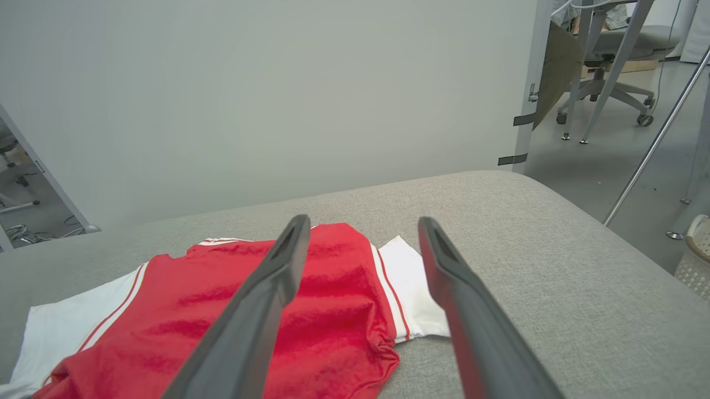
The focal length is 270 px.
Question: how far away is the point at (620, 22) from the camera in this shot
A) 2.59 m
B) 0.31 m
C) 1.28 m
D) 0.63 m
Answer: C

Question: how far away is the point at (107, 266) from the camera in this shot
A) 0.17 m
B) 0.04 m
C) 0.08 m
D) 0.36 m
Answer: D

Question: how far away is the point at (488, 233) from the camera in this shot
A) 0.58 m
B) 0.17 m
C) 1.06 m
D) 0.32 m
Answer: D

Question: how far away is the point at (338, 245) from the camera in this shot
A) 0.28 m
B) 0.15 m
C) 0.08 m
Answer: A

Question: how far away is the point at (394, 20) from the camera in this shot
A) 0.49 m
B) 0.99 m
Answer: A

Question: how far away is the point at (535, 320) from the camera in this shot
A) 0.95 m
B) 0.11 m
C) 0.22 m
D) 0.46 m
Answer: C

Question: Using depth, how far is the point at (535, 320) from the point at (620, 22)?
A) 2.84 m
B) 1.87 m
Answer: B

